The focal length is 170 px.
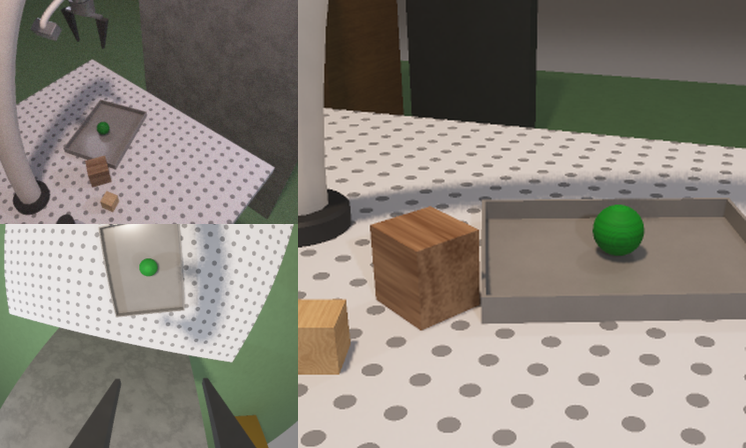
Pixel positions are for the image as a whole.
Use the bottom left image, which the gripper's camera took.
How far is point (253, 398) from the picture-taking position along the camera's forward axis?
1.937 metres

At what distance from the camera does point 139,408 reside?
62.3cm

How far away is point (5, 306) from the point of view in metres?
1.287

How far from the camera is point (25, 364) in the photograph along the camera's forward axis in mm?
1732

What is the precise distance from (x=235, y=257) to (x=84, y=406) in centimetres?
68.2

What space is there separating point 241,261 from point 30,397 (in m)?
0.829

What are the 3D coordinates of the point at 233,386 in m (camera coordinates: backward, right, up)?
(-1.759, 0.989, -0.618)

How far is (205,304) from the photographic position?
0.400m

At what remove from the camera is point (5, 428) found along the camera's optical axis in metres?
0.376

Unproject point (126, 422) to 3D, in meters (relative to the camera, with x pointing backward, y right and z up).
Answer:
(-0.562, -0.086, -0.318)

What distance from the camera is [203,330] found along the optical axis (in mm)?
442

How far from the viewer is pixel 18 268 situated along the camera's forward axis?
0.355 metres
